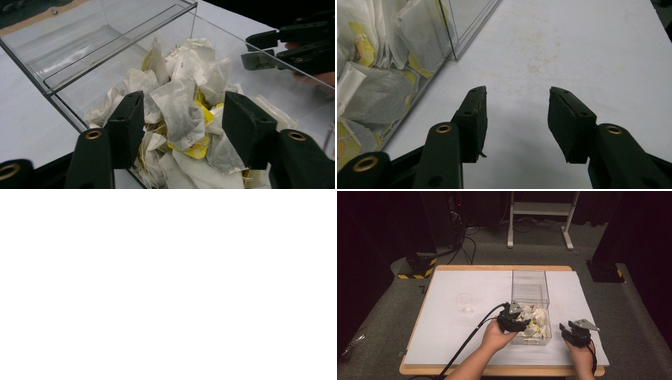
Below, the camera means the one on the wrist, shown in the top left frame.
Distance of the spot at pixel <223, 46> from the lens, in m? Leave out the unit. -> 0.170
Distance of the spot at pixel <226, 69> from the lens, in m? Leave out the unit. -> 0.147
Distance of the paper tea bags near <178, 109> from the lens, in m? Leave out the unit. -> 0.138
